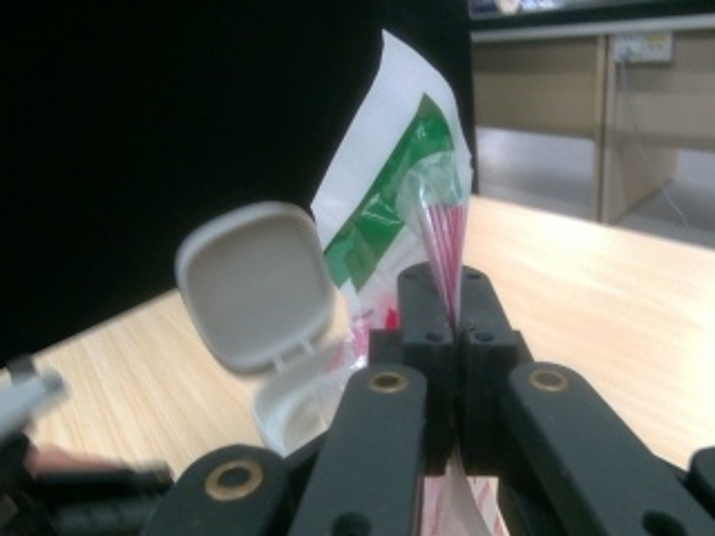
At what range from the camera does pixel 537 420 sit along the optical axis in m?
0.06

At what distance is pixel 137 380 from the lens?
0.45m

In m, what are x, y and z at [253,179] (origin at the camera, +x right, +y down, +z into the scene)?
(-0.189, -0.162, 0.910)

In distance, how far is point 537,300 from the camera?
428 millimetres

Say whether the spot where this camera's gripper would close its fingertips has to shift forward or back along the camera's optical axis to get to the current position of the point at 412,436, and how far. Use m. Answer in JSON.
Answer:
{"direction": "back", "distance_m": 0.053}

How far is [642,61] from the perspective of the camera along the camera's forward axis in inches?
59.66

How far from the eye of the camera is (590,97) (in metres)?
1.70

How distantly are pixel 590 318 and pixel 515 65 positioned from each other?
177.5 cm

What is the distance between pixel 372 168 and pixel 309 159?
871mm

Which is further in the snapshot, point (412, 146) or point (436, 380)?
point (412, 146)

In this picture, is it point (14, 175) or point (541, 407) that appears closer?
point (541, 407)

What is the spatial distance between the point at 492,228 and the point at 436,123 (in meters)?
0.47

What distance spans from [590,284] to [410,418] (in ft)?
1.39

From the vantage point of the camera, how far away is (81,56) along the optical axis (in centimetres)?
72.6

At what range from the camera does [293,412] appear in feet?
0.81

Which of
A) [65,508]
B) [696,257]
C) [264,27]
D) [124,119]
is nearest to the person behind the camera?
[65,508]

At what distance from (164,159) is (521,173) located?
2.13 m

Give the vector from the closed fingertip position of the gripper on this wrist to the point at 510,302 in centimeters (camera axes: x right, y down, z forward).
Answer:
(12.2, 2.5, 32.0)

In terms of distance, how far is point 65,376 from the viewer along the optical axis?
0.48 m

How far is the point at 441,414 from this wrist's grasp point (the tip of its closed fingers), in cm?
3.7

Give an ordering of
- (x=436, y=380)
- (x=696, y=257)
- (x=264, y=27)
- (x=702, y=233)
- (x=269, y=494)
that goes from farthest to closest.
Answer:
1. (x=702, y=233)
2. (x=264, y=27)
3. (x=696, y=257)
4. (x=436, y=380)
5. (x=269, y=494)

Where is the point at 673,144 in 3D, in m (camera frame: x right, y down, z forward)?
(1.084, -0.425, 1.581)

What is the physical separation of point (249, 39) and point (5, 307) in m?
0.57

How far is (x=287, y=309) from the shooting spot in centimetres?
25.8

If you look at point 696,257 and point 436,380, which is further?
point 696,257

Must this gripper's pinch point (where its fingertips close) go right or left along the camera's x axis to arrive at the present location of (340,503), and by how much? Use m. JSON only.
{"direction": "left", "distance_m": 0.019}

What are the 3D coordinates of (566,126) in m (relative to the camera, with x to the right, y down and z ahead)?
(0.818, -0.555, 1.840)
